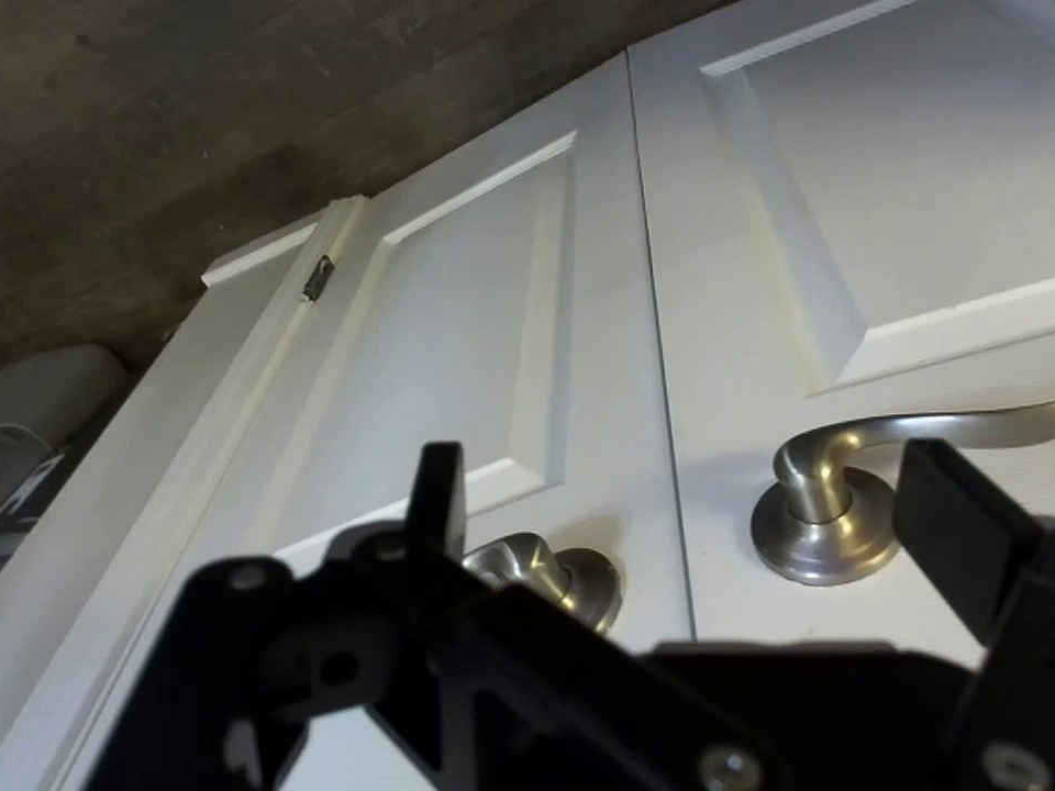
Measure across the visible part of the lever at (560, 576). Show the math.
Real size ≈ 7.0 cm
Edges: (487, 544), (620, 602)
Apparent size = √((620 - 487)² + (602 - 544)²) = 145 px
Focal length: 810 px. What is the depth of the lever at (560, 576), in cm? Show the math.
Distance from the camera = focal length · real size / apparent size = 810 · 7.0 / 145 = 39.1 cm
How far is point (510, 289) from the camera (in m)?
0.747
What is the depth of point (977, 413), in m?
0.326
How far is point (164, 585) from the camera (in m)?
0.669
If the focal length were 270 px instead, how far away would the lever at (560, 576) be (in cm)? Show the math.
Distance from the camera = focal length · real size / apparent size = 270 · 7.0 / 145 = 13.0 cm
